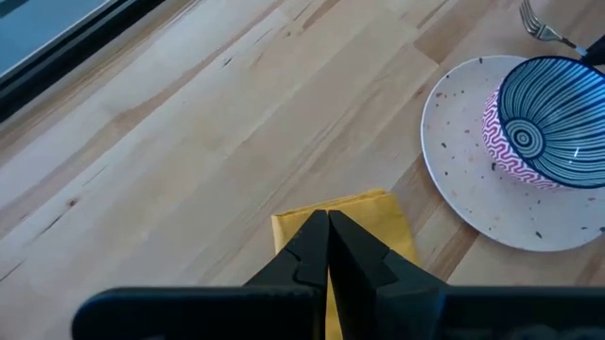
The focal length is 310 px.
For someone being photographed and looking back at this camera, is the blue-patterned bowl @ (544, 108) on their left or right?
Answer:
Left
Would a person facing the camera need to reach to their left to get the blue-patterned bowl @ (544, 108)?
Answer:
Yes
Suppose the fork @ (536, 27) gets nudged to the right in the picture; would it end up more centred?
Answer:
No
